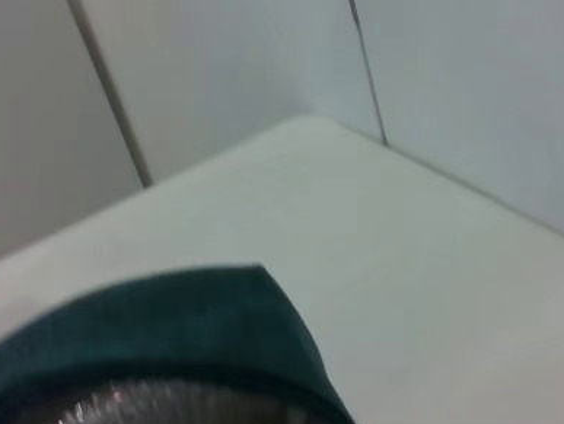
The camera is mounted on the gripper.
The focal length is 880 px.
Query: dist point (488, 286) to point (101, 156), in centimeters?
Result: About 99.5 centimeters
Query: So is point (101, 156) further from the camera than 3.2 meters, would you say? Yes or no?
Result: No
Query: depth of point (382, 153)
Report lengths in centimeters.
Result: About 69.1 centimeters
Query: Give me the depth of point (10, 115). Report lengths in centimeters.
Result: About 134.5 centimeters
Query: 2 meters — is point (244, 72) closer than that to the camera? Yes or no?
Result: Yes
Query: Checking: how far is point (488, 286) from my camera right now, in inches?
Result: About 20.9 inches
